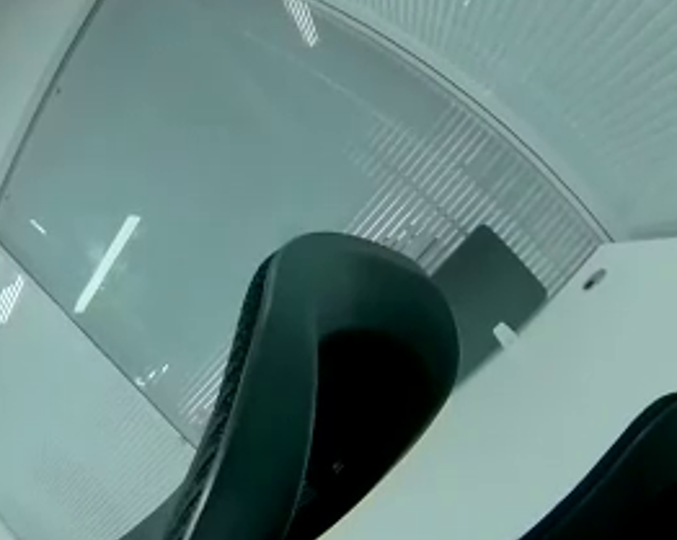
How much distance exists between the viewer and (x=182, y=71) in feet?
3.637

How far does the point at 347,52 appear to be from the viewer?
3.536ft

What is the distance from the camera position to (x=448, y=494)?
26.99 inches

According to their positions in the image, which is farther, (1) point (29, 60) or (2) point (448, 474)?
(1) point (29, 60)

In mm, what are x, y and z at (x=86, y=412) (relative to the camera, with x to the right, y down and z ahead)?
(-872, 492, 1128)

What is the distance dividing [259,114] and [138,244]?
1.705ft

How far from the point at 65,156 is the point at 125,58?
15.13 inches

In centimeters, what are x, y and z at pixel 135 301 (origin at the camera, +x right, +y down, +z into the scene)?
(-61.6, 7.6, 111.6)

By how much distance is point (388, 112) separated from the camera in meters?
1.072

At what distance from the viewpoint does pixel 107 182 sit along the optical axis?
1.124 meters

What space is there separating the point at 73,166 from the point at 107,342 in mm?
625

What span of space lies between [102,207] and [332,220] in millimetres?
719

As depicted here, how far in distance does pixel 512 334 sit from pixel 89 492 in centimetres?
152.5

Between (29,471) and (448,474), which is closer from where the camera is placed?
(448,474)

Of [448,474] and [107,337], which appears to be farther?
[107,337]

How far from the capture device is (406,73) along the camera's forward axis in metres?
1.067

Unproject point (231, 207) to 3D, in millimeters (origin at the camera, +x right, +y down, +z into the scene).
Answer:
(-285, -180, 1099)

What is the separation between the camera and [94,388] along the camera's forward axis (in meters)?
1.126

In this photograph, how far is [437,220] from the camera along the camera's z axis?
3.497 feet

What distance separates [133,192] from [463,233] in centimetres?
92.5

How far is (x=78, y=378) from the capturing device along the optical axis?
3.709 feet
